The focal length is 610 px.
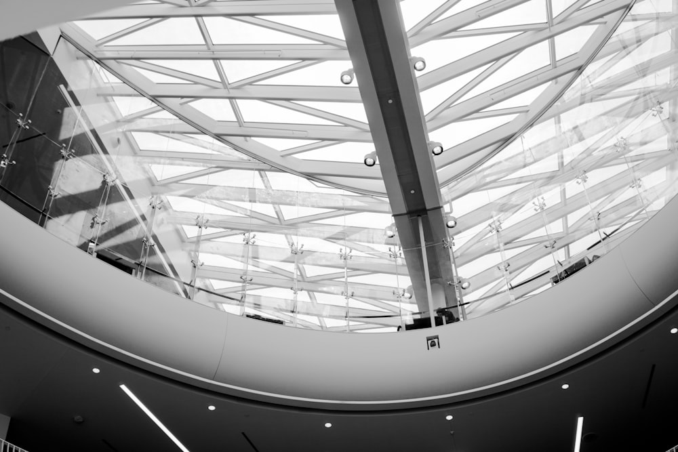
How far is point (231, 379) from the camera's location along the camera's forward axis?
37.3 feet

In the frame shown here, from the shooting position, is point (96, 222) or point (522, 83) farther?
point (522, 83)

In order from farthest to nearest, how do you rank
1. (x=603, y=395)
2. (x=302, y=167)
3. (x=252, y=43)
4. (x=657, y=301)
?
(x=302, y=167) → (x=252, y=43) → (x=603, y=395) → (x=657, y=301)

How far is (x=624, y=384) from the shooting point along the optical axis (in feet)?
38.3

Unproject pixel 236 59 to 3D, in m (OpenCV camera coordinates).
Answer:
(-2.57, -4.19, 15.30)

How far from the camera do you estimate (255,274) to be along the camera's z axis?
13031 mm

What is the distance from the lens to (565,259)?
11.7 m

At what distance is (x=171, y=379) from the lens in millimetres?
11141

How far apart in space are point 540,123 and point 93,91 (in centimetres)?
1058

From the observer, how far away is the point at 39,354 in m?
10.6

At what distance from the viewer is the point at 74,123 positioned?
12.4 meters

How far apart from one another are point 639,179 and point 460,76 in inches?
253

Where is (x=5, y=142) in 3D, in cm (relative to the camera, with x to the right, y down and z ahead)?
(-583, -146, 1064)

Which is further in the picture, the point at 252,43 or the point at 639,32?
the point at 252,43

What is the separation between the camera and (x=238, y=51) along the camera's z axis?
15414mm

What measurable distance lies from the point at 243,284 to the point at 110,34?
318 inches

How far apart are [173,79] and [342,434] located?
422 inches

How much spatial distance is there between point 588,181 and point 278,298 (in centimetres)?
669

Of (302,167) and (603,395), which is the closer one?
(603,395)

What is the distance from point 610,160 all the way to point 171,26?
10.8 metres

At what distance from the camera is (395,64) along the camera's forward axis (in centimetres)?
1248

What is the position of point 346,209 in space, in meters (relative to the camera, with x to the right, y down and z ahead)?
(0.20, -0.42, 15.55)

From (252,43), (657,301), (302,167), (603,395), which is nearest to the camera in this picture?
(657,301)
